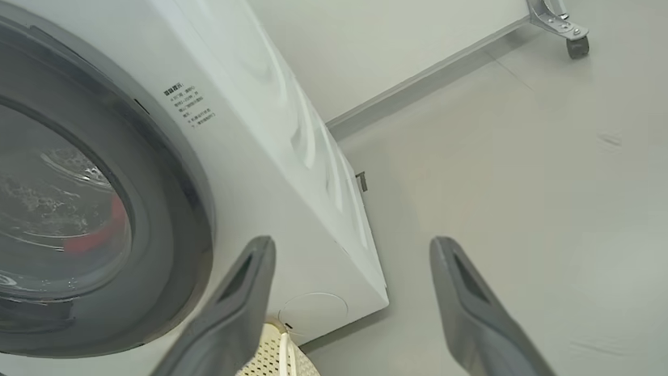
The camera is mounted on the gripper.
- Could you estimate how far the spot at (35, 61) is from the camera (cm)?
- 31 cm.
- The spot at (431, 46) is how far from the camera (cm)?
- The spot at (431, 46) sits about 95 cm away.
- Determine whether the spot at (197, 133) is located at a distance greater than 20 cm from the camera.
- yes
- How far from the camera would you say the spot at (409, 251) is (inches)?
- About 27 in.
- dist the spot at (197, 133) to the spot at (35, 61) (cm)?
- Somewhere around 14 cm.
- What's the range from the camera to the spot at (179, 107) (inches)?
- The spot at (179, 107) sits about 15 in away.
